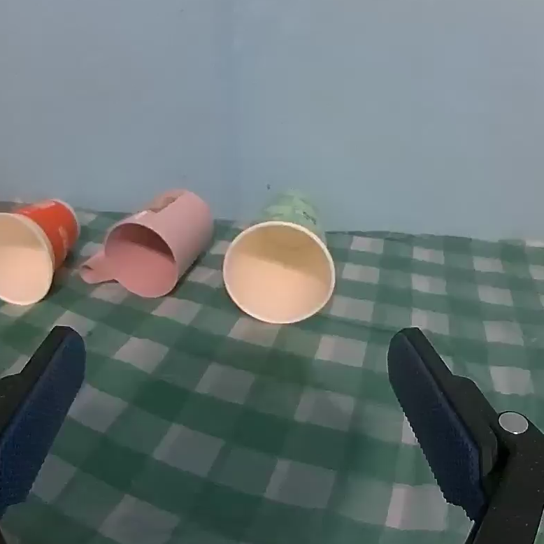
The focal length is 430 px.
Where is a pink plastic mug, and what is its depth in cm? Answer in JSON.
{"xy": [163, 224], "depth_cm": 36.0}
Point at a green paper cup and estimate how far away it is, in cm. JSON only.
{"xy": [280, 275], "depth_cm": 38.3}
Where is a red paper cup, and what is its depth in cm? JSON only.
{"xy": [19, 247], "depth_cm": 38.5}
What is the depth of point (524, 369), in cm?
26.4
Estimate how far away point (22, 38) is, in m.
0.487
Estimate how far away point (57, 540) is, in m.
0.167
